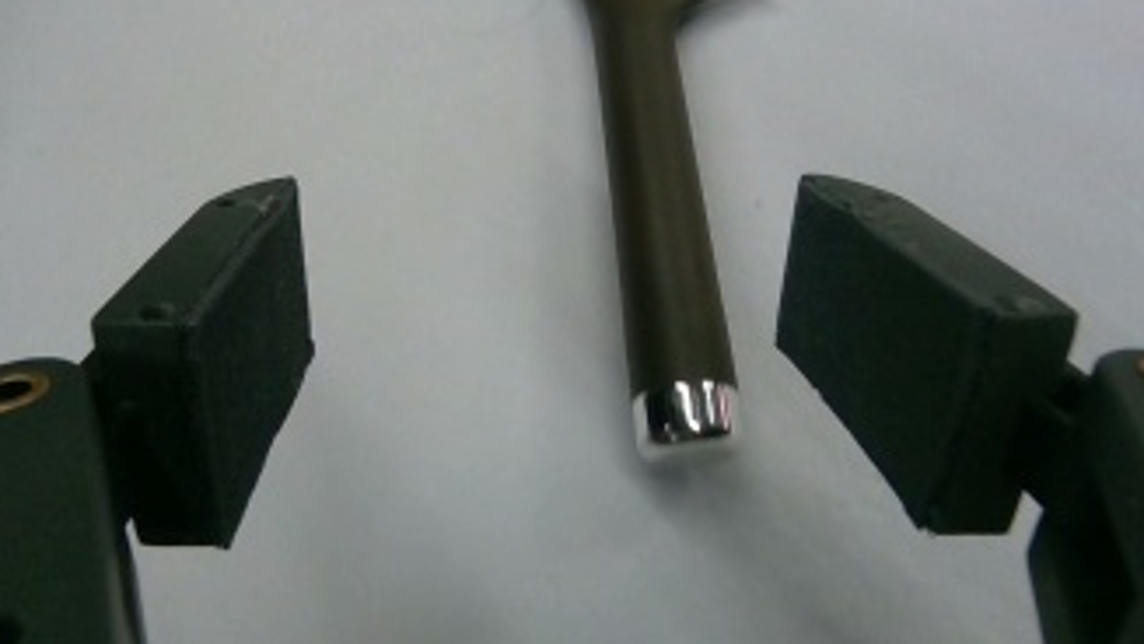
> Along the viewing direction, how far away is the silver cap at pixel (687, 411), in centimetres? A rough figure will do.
roughly 13 cm
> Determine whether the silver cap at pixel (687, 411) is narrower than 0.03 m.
yes
